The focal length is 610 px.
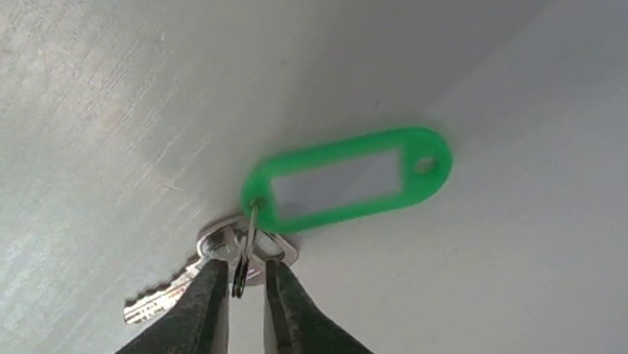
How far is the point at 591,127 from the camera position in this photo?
0.15 metres

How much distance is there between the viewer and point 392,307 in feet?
0.59

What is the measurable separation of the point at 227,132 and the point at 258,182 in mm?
15

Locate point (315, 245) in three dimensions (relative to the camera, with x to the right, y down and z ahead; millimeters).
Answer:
(0, 18, 158)

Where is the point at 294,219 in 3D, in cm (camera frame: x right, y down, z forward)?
(-0.5, 1.0, 14.8)

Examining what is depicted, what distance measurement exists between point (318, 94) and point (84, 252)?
0.07m

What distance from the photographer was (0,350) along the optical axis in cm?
16.7

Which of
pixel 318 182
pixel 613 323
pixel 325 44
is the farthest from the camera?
pixel 613 323

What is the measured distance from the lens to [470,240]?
16.7 cm

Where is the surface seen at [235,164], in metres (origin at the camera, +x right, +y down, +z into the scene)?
(-0.018, -0.003, 0.138)

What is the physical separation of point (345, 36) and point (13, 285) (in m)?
0.10

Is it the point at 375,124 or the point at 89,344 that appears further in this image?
the point at 89,344

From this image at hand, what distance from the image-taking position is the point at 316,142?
0.14 metres

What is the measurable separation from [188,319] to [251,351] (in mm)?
92

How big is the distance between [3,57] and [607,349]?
0.666 ft

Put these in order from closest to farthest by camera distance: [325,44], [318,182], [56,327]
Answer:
[325,44] < [318,182] < [56,327]

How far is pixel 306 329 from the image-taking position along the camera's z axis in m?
0.10

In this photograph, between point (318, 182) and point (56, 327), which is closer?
point (318, 182)

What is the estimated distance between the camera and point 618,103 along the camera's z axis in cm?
14.4

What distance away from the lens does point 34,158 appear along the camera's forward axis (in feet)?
0.42

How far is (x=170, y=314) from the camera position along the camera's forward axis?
4.00 inches

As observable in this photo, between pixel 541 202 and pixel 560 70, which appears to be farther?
pixel 541 202

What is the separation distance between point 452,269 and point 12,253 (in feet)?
0.38
